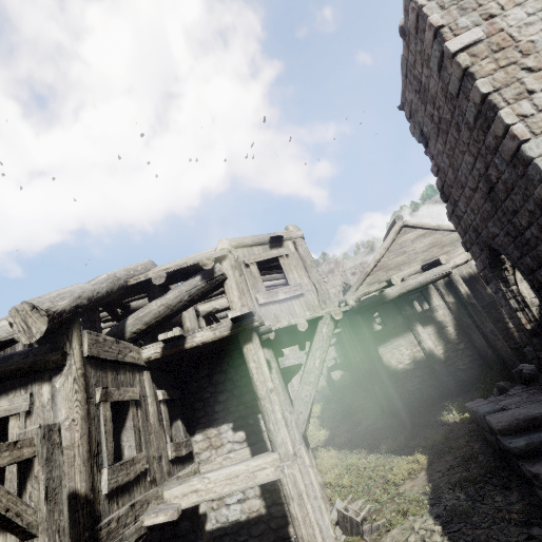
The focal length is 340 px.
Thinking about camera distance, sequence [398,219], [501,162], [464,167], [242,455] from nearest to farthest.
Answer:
[501,162], [242,455], [464,167], [398,219]

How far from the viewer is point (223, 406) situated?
8.81 metres

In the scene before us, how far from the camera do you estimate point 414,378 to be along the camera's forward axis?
635 inches

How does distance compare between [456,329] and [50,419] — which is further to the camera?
[456,329]

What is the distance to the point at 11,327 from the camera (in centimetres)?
432

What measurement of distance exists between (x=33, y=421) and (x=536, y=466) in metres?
8.45

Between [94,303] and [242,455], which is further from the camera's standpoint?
[242,455]

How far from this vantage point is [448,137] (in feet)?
31.5

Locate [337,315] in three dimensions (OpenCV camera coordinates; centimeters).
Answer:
(180, 123, 938)

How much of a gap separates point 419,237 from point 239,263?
11886 mm

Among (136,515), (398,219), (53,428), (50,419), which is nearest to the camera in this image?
(53,428)

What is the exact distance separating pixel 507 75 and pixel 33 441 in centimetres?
981

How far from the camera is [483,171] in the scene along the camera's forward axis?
856cm

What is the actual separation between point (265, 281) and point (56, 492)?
35.7ft

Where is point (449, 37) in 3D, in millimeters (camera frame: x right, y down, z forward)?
(3919, -5161, 7657)

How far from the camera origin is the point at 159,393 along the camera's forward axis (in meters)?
7.42

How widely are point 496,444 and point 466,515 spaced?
7.16ft

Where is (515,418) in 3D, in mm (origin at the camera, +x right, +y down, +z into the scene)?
(5083, 3083, 7419)

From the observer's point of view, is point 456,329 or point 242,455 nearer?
point 242,455

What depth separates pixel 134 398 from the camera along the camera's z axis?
618 cm

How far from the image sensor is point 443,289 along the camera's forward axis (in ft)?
55.6

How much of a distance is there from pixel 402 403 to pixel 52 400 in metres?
12.9

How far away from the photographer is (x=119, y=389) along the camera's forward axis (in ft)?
19.0
